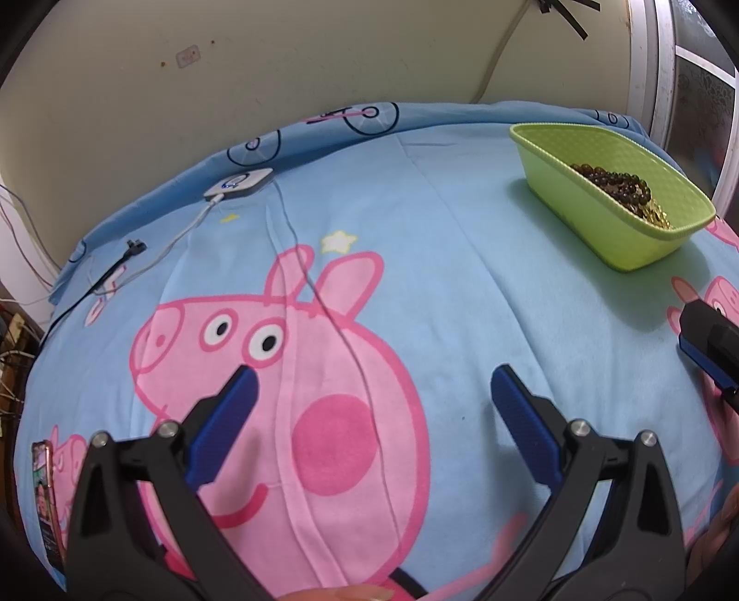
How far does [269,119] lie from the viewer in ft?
1.021

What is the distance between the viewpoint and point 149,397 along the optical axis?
14.4 centimetres

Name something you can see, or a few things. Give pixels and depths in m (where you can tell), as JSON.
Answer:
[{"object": "white cable", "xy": [175, 241]}, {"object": "blue sheet", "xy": [462, 278], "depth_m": 0.165}, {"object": "phone", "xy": [45, 499]}, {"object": "black plug", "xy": [136, 245], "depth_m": 0.288}, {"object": "green basket", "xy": [614, 217]}, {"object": "cream wall", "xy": [276, 70], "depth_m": 0.261}]

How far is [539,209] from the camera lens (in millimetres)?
198

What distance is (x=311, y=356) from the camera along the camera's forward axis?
14.8 centimetres

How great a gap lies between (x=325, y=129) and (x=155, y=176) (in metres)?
0.278

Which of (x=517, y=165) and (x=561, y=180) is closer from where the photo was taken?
(x=561, y=180)

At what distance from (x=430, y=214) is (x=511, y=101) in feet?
0.875

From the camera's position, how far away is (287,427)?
124mm

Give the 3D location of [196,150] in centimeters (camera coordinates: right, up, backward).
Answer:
(-25.2, 20.3, -31.2)

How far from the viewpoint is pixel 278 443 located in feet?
0.391

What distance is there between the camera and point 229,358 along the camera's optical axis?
6.15 inches

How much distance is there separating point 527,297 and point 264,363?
155 mm

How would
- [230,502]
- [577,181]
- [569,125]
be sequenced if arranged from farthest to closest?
1. [569,125]
2. [577,181]
3. [230,502]

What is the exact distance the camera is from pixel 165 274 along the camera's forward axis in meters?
0.232

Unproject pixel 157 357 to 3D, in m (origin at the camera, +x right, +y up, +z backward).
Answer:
(-0.163, -0.049, -0.166)

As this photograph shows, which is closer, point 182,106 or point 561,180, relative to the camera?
point 561,180

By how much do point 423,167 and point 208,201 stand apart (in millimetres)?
266
